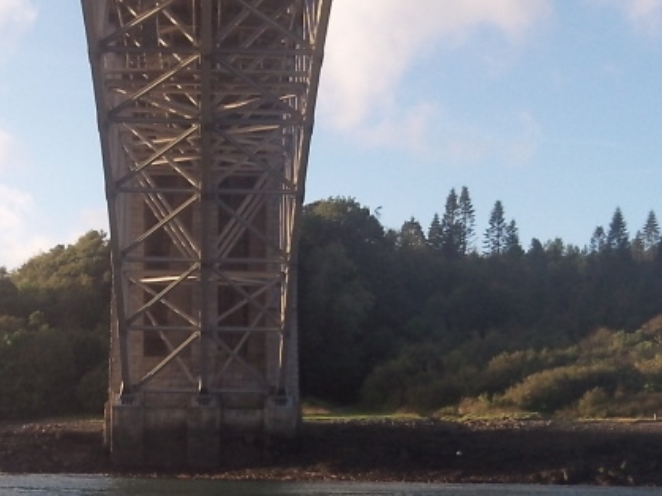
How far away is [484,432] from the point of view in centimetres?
3899

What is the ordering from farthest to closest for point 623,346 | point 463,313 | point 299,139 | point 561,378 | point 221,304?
point 463,313 → point 623,346 → point 561,378 → point 221,304 → point 299,139

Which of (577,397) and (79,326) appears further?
(79,326)

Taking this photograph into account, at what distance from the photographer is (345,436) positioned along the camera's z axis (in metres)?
39.2

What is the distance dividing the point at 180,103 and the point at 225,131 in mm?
4138

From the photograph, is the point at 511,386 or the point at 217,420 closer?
the point at 217,420

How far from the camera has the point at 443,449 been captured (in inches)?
1490

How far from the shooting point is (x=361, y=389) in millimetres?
58525

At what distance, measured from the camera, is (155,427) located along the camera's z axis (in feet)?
125

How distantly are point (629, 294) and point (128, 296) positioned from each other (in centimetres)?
4407

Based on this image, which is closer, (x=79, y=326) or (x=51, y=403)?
(x=51, y=403)

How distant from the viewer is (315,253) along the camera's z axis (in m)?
63.9

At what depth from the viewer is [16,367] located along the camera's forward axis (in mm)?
49017

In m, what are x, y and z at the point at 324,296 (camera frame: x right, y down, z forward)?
(-0.29, 2.17, 60.92)

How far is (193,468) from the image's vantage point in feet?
123

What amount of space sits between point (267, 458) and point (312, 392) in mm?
20408

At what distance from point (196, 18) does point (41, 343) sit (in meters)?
24.3

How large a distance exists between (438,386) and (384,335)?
958 cm

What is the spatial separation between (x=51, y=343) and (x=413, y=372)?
1523cm

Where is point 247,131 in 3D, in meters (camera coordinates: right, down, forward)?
(-2.01, -2.79, 32.38)

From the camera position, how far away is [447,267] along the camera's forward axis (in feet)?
255

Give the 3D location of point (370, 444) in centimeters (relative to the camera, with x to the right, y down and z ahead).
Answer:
(112, 561, 3868)

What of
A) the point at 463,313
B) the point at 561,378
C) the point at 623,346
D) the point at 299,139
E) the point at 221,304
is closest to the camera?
the point at 299,139
